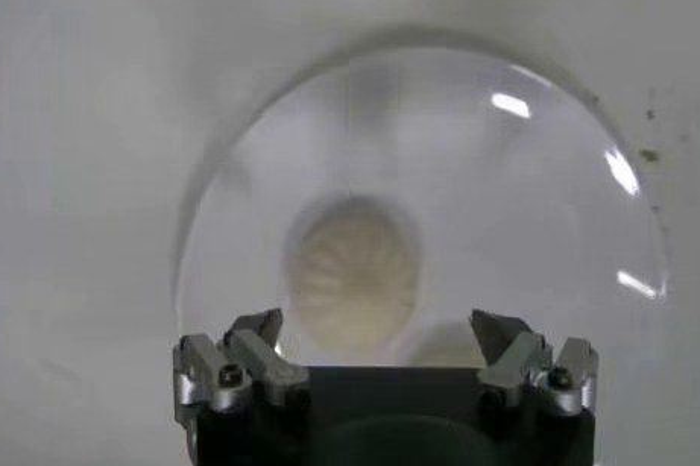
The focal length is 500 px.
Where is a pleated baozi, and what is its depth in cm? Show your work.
Pixel: (353, 275)
Edges: (354, 204), (354, 349)
Span in the image = 349 − 204 = 145 px
True span ≈ 9.4 cm
Depth = focal length × true span / span in the image = 500 × 9.4 / 145 = 32.4 cm
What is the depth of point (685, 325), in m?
0.357
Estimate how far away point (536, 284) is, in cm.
33.8
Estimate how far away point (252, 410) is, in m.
0.142
